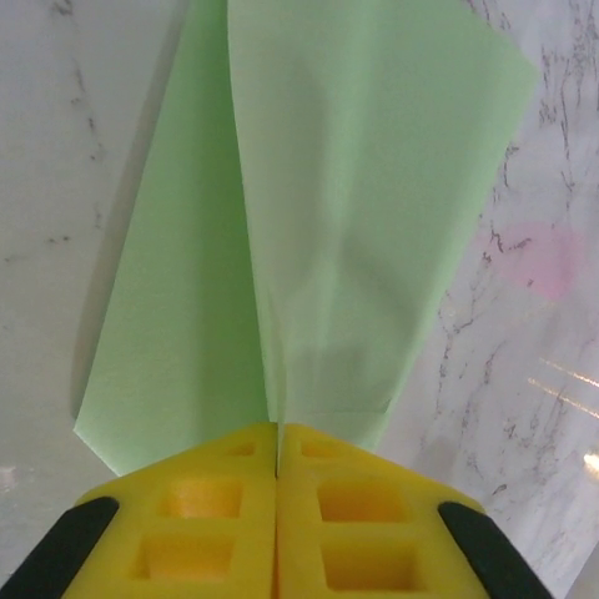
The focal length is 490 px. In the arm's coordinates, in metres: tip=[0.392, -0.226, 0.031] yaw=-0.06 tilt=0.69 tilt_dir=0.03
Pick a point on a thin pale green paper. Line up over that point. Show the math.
Thin pale green paper: at (350, 187)
Where the gripper would land: (225, 402)
Offset right in the image ≈ 0.038 m
Offset up in the image ≈ 0.041 m
Image right, in the arm's axes = (cos(yaw), sin(yaw)) = (cos(-0.06), sin(-0.06)) = (0.998, -0.060)
Image up, in the arm's axes = (-sin(yaw), cos(yaw)) = (0.060, 0.998)
Move = offset right * image right + offset up * image up = 0.038 * (0.998, -0.060) + 0.041 * (0.060, 0.998) = (0.040, 0.039) m
Target = tip + move = (0.392, -0.226) + (0.040, 0.039) = (0.432, -0.187) m
Distance to move = sqrt(0.040^2 + 0.039^2) = 0.056 m
Already lined up (within 0.02 m)? 0.056 >= 0.02, so no
